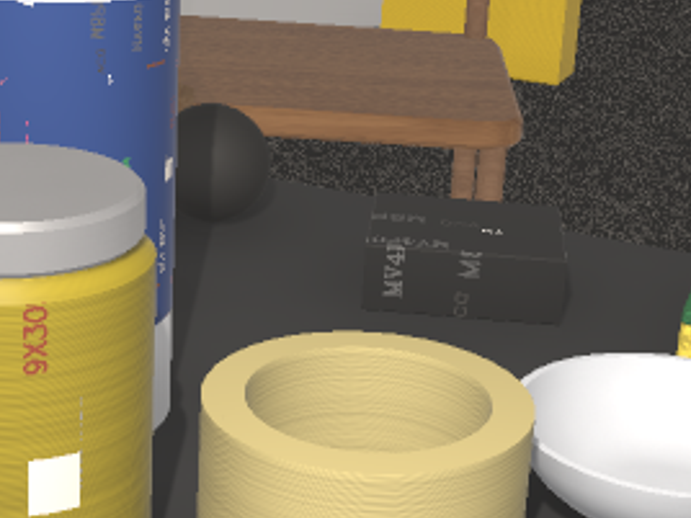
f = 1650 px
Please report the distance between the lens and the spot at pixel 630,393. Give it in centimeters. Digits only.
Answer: 58.7
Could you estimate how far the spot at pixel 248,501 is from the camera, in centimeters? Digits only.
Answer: 47.4
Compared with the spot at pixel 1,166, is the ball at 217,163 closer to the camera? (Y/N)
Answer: N.
